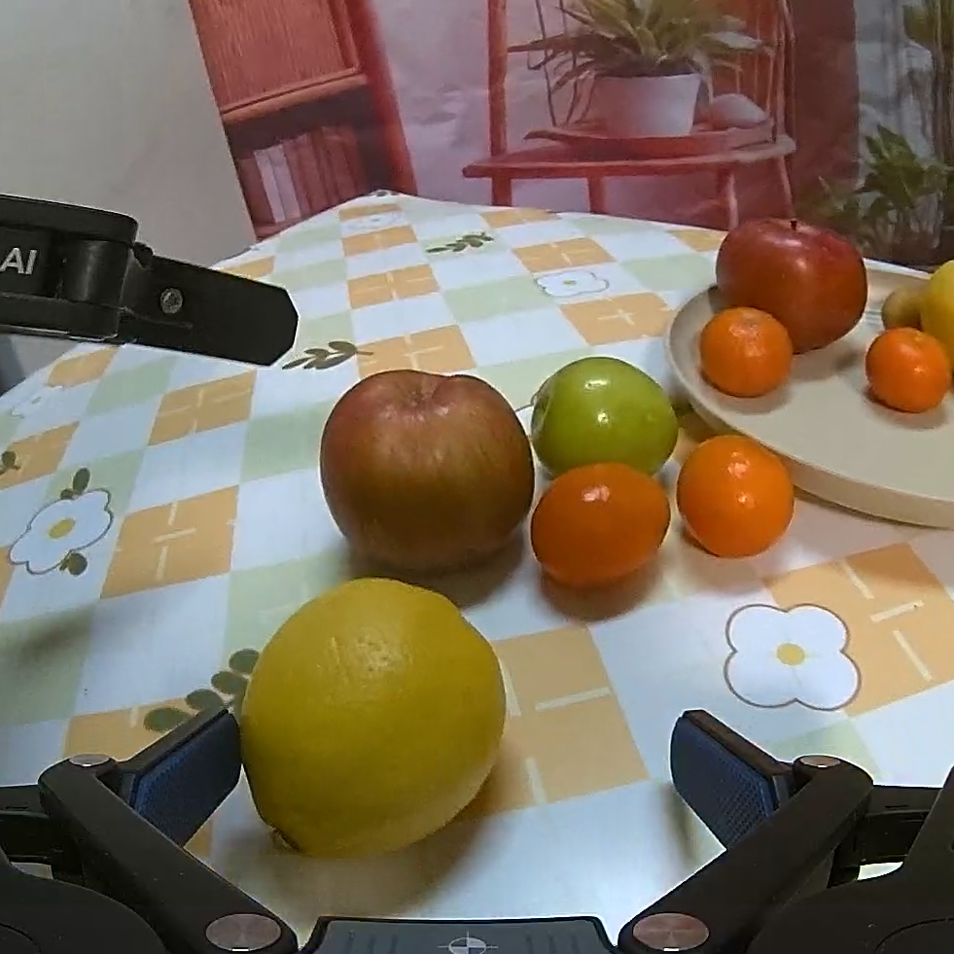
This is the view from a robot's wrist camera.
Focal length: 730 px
**Please check if the lemon @ (371,727)'s width goes beyond 3 inches. Write 1 for yes and 0 for no.**
0

**Between the lemon @ (371,727) and the orange @ (732,486), what's closest to the camera?**
The lemon is closest.

